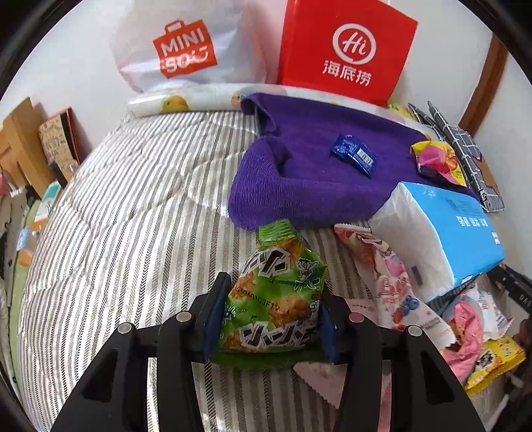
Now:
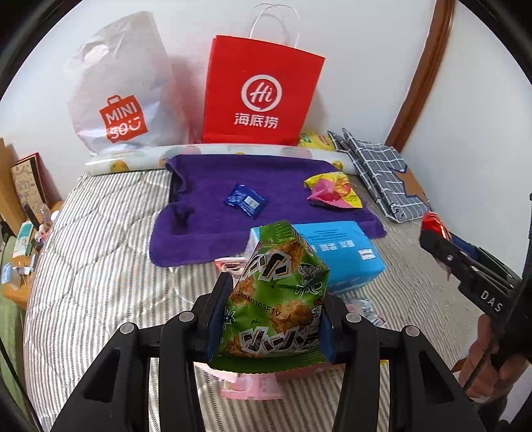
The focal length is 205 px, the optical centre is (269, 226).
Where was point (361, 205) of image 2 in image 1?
[465, 184]
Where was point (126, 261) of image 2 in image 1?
[183, 219]
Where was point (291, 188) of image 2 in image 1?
[391, 153]
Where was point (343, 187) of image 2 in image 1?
[451, 160]
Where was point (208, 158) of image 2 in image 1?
[297, 101]
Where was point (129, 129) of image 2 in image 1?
[192, 60]
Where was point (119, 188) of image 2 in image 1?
[174, 128]
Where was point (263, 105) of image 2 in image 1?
[356, 57]
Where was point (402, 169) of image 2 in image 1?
[478, 157]
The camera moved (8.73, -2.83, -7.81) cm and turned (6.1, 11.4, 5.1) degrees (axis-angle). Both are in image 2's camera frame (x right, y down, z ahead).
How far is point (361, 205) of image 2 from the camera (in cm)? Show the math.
Same point in image 1: (465, 184)
Lens distortion: too large to triangulate
Depth ≈ 34.5 cm
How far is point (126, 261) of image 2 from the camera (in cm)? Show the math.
Same point in image 1: (183, 219)
Lens distortion: too large to triangulate
Depth ≈ 21.3 cm
